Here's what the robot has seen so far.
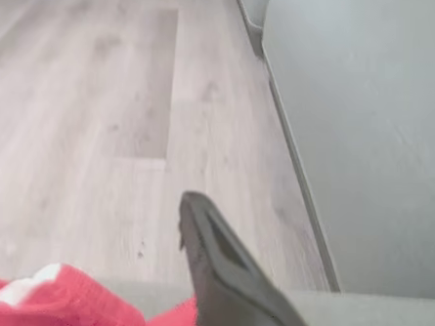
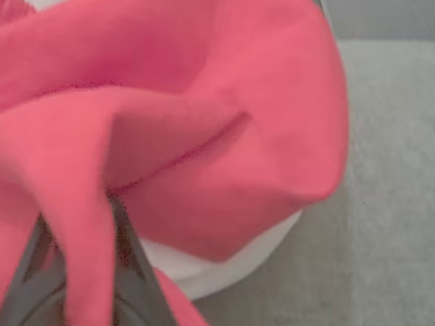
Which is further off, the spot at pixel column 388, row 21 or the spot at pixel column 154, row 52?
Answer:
The spot at pixel column 388, row 21.
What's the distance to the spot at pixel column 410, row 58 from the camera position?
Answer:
0.27m.
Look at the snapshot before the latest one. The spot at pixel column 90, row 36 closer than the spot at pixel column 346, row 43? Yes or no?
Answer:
No.
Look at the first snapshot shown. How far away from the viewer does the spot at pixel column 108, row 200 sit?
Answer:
1.03m.
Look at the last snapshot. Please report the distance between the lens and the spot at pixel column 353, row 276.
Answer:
0.18m.
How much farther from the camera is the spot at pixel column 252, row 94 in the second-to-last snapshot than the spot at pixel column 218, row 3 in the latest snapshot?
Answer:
1.30m.
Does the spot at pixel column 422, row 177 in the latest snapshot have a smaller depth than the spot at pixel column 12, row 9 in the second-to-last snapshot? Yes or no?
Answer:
Yes.
